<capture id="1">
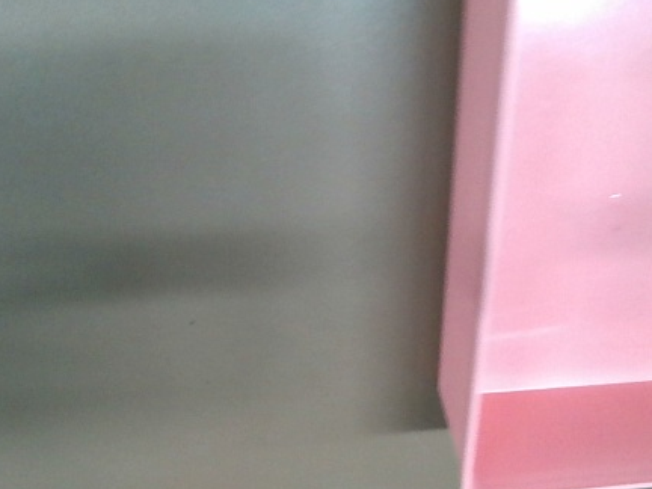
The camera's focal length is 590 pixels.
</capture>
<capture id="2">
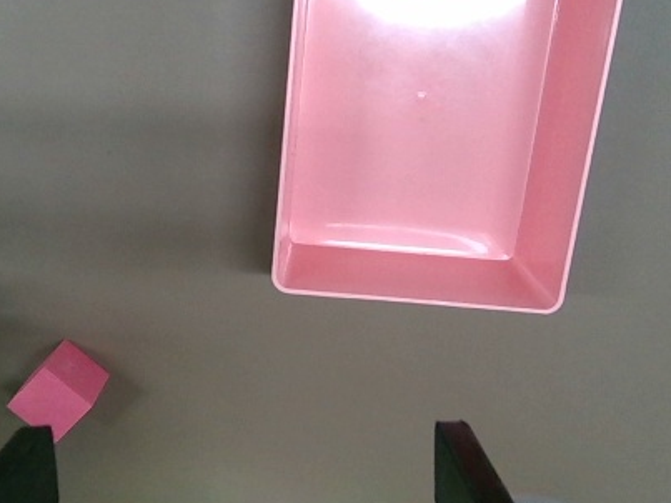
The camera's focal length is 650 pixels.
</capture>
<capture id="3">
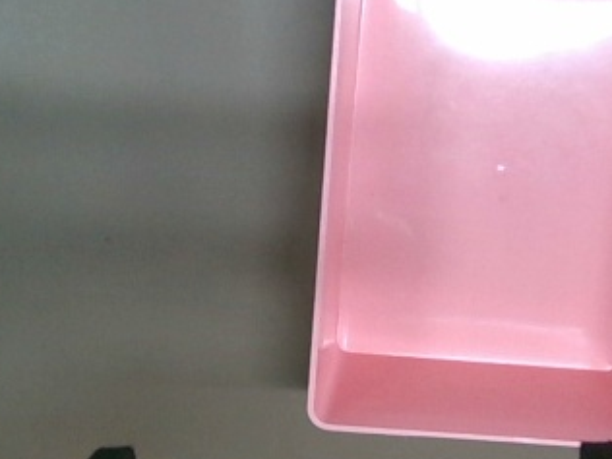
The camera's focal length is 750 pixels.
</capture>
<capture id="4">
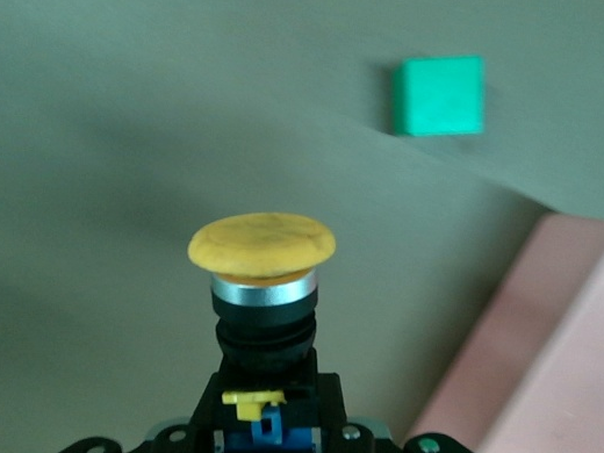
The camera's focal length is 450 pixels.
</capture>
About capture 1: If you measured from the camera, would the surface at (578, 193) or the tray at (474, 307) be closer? The tray at (474, 307).
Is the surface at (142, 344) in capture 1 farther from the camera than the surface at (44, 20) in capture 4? Yes.
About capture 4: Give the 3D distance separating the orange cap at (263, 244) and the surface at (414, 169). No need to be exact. Approx. 26 cm.
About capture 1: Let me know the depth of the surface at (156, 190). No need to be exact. Approx. 36 cm.
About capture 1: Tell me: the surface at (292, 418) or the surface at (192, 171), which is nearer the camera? The surface at (192, 171).
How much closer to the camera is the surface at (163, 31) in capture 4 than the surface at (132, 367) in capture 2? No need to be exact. 33 cm.
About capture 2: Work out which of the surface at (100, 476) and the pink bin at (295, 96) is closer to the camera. The pink bin at (295, 96).
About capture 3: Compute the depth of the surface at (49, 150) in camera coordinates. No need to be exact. Approx. 57 cm.
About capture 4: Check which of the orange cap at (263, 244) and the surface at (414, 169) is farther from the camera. The surface at (414, 169).
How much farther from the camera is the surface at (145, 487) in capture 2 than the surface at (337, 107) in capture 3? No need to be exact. 26 cm.
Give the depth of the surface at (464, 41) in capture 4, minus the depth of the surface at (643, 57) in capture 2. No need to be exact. -25 cm.
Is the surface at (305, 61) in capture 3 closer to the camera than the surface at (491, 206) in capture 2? Yes.
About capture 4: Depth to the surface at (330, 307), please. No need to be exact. Approx. 37 cm.
